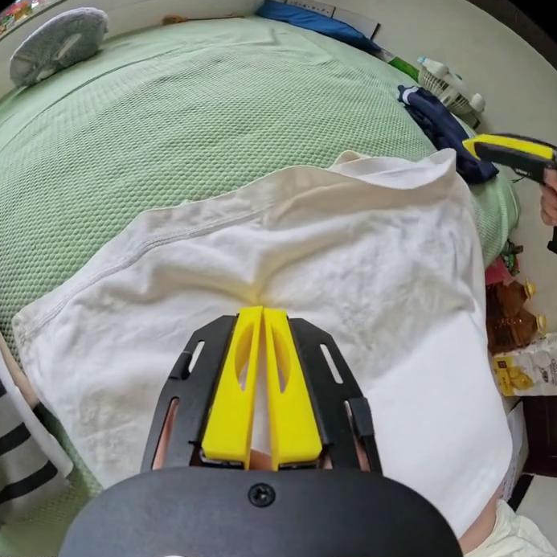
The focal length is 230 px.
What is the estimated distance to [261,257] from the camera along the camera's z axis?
7.69 inches

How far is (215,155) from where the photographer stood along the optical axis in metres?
0.245

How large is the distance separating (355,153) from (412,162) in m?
0.109

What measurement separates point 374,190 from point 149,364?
282mm

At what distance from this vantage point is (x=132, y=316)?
0.524ft

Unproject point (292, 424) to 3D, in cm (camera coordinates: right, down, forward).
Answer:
(0.5, 4.7, 6.3)

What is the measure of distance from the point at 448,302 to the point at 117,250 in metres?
0.361

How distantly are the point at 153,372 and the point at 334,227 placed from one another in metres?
0.209

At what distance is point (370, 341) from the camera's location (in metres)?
0.197

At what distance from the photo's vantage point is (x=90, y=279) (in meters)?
0.156

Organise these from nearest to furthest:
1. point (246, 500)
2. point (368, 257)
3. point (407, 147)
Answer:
point (246, 500), point (368, 257), point (407, 147)

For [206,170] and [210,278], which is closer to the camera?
[210,278]

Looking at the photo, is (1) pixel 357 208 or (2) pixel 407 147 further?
(2) pixel 407 147

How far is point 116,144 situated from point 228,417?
342 millimetres

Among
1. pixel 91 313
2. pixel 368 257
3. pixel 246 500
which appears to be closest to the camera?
pixel 246 500

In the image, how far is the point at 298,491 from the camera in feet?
0.125

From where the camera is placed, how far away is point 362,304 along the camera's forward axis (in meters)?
0.201

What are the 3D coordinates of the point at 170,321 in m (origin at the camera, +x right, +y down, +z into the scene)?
(-0.087, 0.033, 0.167)

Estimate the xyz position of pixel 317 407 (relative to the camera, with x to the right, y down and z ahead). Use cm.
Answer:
(1.4, 4.4, 6.9)

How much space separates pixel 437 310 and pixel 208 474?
0.911 ft

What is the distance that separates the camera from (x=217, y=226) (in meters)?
0.202

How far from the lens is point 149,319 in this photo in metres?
0.162

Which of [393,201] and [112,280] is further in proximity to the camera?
[393,201]
